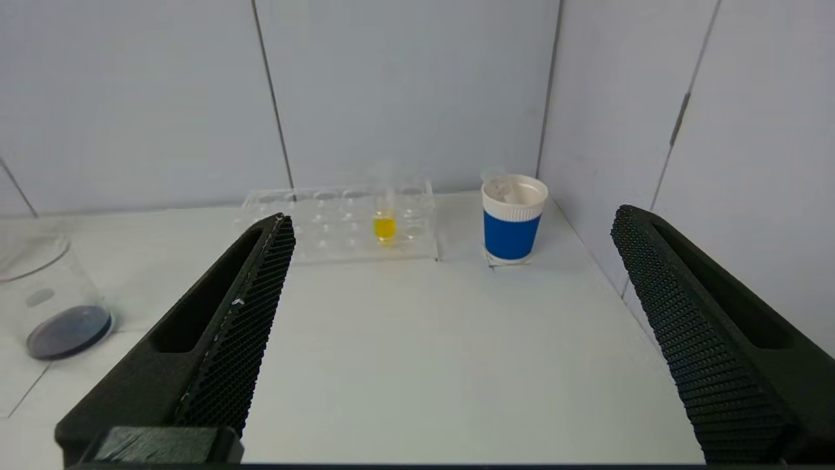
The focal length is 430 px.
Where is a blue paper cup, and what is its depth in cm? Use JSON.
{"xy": [511, 219], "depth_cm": 47.9}
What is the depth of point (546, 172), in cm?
66.9
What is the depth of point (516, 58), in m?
0.595
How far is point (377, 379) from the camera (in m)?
0.390
